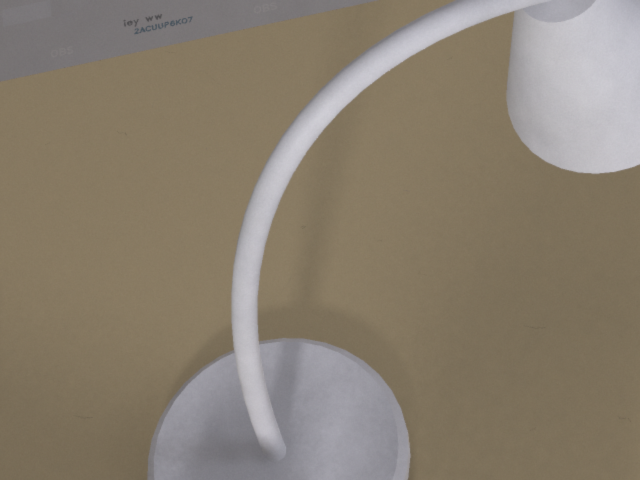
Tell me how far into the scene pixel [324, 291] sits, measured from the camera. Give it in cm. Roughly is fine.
Roughly 99 cm from the viewpoint.
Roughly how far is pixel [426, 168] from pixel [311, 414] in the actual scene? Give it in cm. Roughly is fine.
approx 19 cm
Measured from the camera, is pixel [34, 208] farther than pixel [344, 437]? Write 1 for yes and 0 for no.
1
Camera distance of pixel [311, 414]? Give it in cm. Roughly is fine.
Close to 93 cm.
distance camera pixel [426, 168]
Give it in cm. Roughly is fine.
That's 103 cm.
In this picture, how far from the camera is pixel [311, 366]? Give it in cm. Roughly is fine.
That's 94 cm.
